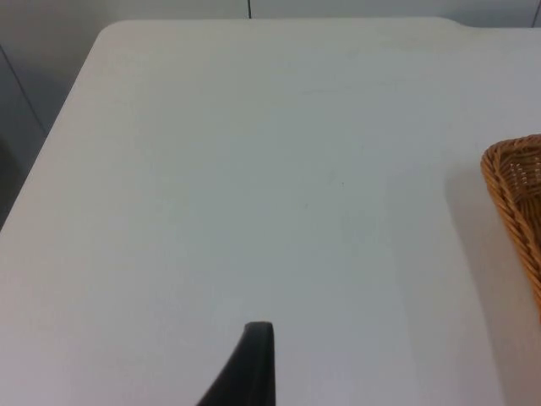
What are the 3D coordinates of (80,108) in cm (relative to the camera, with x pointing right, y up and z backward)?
(-24.3, 13.1, -65.8)

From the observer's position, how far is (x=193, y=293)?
470 millimetres

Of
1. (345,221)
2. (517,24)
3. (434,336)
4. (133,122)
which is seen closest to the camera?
(434,336)

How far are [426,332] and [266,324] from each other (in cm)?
13.3

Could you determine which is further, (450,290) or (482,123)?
(482,123)

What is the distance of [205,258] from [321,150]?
19.0cm

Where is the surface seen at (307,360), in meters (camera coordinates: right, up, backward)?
(0.027, -0.121, -0.423)

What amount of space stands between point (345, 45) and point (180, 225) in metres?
0.374

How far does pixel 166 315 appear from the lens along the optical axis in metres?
0.456

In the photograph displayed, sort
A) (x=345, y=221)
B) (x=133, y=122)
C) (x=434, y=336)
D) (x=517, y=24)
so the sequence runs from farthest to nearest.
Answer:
(x=517, y=24) > (x=133, y=122) > (x=345, y=221) > (x=434, y=336)

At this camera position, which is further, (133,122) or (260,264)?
(133,122)

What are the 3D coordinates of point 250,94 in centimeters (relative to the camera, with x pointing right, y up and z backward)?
(-3.0, 15.1, -66.4)

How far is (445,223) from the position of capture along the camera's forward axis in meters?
0.510

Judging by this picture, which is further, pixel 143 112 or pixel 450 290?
pixel 143 112

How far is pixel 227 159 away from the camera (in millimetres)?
584

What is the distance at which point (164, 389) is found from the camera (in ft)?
1.356

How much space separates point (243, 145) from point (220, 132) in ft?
0.125

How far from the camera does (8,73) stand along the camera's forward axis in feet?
3.053

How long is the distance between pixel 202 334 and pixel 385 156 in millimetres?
281

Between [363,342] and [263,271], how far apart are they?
11.2 cm

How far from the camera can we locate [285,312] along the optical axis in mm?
453

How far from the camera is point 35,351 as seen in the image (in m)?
0.440

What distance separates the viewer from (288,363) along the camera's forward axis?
0.422 metres
